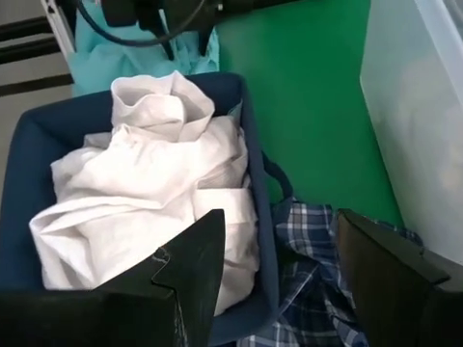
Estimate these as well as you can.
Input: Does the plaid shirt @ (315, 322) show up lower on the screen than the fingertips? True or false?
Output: true
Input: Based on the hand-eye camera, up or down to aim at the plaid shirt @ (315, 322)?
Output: down
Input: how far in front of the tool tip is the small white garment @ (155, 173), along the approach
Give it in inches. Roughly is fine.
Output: 9
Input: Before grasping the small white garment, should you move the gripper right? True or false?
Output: false
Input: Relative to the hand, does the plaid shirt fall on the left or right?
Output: right
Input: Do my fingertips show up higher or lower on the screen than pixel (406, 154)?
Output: lower
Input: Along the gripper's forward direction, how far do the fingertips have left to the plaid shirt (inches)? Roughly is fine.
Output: 6
